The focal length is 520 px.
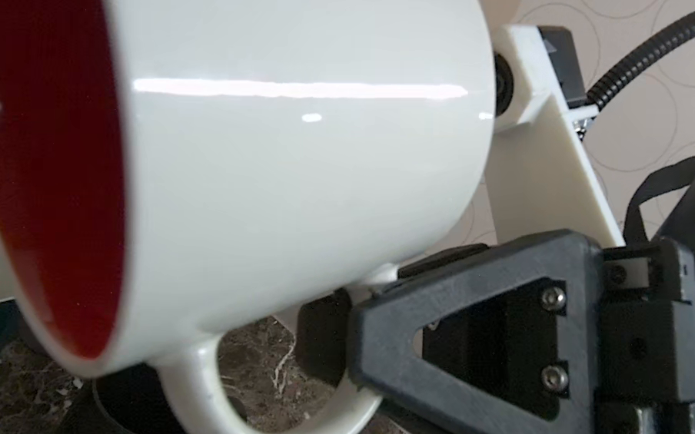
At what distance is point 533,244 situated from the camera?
0.470 feet

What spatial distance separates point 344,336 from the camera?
5.03 inches

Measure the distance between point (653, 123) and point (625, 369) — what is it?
19.26 inches

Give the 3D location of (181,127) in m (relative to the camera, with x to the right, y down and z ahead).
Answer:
(-0.020, -0.010, 0.071)

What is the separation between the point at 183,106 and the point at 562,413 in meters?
0.121

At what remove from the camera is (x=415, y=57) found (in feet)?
0.313

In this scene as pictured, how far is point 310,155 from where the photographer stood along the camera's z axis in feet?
0.274

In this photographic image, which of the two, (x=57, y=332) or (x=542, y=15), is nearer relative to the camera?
(x=57, y=332)

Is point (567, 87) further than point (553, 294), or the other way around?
point (567, 87)

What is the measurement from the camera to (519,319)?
5.90 inches

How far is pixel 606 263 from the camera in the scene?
15.6 cm

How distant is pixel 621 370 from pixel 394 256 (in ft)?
0.270

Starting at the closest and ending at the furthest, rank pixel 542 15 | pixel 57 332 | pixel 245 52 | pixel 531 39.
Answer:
pixel 245 52 → pixel 57 332 → pixel 531 39 → pixel 542 15

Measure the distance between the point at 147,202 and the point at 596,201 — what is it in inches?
5.96

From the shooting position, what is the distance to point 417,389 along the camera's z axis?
12.0cm

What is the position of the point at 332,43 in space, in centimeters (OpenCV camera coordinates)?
(-0.2, -2.6, 8.3)

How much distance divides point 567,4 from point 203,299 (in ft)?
1.891

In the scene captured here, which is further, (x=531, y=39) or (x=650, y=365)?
(x=531, y=39)

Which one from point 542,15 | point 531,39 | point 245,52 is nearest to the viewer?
point 245,52

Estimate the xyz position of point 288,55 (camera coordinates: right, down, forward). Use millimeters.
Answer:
(-8, -22, 79)

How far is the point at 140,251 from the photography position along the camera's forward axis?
0.243 ft

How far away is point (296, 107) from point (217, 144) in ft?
0.043

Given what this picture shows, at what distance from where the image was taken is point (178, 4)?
6.9 cm
